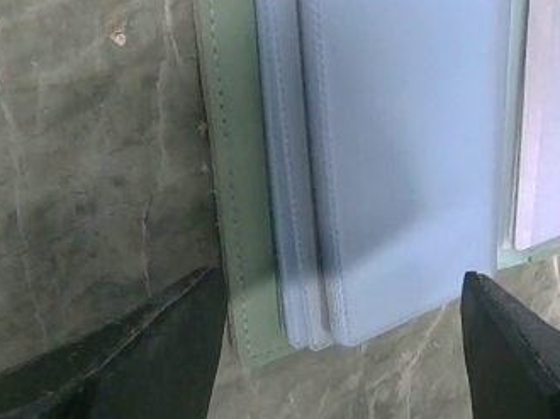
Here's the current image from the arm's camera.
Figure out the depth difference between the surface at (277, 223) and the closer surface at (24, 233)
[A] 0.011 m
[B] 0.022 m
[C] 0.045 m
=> B
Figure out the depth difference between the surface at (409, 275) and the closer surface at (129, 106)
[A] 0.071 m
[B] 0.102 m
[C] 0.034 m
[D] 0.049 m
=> C
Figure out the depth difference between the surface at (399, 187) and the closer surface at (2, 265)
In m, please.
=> 0.023 m
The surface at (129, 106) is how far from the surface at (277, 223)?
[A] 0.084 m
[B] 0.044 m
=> B
